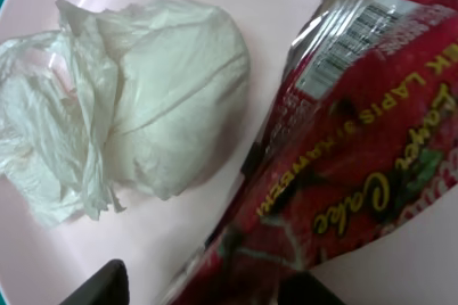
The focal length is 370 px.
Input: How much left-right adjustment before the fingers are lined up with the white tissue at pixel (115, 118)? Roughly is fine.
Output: 1 inch to the left.
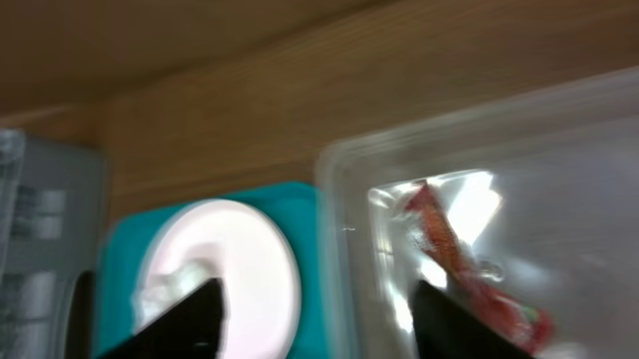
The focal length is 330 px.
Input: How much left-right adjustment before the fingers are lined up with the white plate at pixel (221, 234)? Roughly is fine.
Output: 4 inches to the left.
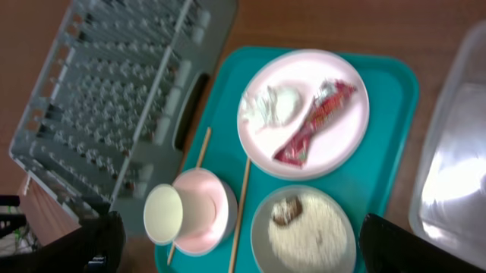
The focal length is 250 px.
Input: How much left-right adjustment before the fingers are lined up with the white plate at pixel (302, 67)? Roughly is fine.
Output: 4 inches to the right.
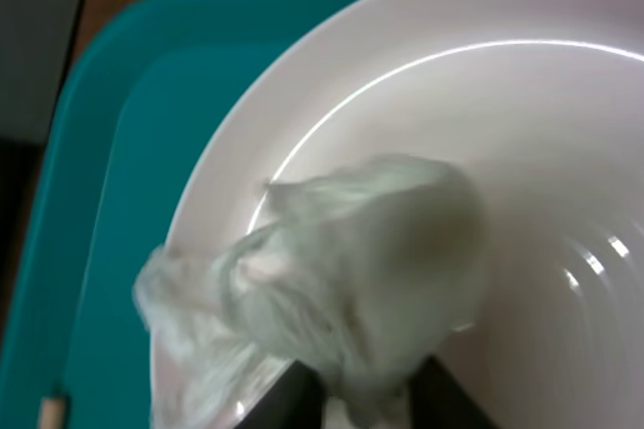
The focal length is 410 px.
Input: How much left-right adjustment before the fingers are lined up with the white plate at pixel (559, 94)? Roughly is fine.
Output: 2 inches to the right.
